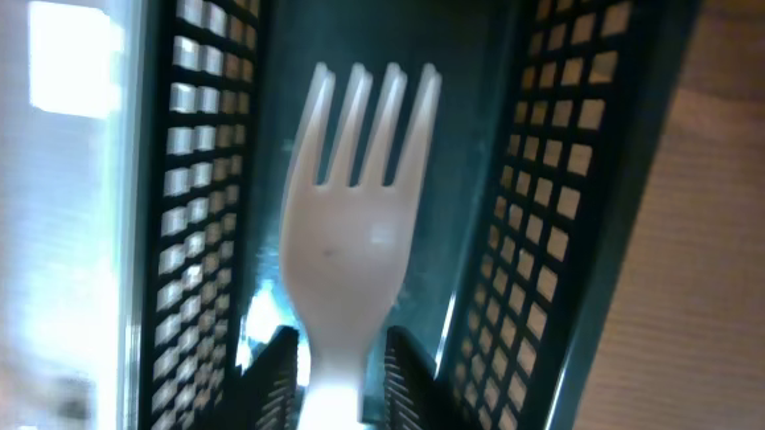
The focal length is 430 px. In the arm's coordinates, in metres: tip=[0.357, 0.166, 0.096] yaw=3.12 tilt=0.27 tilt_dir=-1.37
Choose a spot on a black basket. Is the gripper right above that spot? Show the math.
Black basket: at (548, 119)
Going straight down, the gripper lands at: (353, 239)
Offset right in the image ≈ 0.067 m
Offset up in the image ≈ 0.053 m
Image right, in the arm's axes = (cos(yaw), sin(yaw)) = (cos(3.12), sin(3.12)) = (-1.000, 0.022)
Image up, in the arm's axes = (-sin(yaw), cos(yaw)) = (-0.022, -1.000)
Move = offset right * image right + offset up * image up = 0.067 * (-1.000, 0.022) + 0.053 * (-0.022, -1.000) = (-0.068, -0.052) m
New position = tip + move = (0.357, 0.166) + (-0.068, -0.052) = (0.289, 0.114) m
Length of the move = sqrt((-0.068)^2 + (-0.052)^2) = 0.086 m
Lined up (within 0.02 m)? 0.086 >= 0.02, so no
